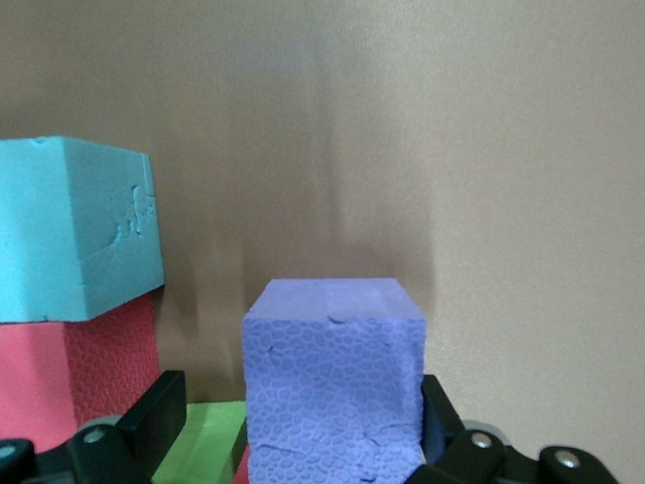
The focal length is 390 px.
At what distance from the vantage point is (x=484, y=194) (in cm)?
17.4

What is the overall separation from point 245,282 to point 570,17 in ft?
0.600

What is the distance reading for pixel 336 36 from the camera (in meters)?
0.169

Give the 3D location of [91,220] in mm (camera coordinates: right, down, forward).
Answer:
(-81, -9, 134)

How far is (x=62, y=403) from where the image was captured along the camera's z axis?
13.4 centimetres

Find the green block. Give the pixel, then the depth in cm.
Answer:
(208, 435), 16.6 cm

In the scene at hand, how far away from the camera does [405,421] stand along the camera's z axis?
129mm

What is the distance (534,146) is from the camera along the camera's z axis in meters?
0.171

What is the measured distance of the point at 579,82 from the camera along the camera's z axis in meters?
0.167

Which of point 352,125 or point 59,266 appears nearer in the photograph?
point 59,266

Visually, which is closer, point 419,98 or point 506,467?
point 506,467

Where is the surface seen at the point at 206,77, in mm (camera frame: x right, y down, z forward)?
(-53, -76, 173)

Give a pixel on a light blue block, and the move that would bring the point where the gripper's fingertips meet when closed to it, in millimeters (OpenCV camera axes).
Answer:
(72, 227), offset (-71, -68, -39)

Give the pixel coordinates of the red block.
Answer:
(96, 368)

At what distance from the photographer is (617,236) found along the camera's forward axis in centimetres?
17.4

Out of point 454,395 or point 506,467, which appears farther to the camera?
point 454,395

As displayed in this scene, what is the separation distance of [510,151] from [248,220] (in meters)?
0.121

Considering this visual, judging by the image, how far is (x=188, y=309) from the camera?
187mm

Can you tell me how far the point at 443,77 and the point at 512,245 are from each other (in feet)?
0.265

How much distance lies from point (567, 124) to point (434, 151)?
0.059m
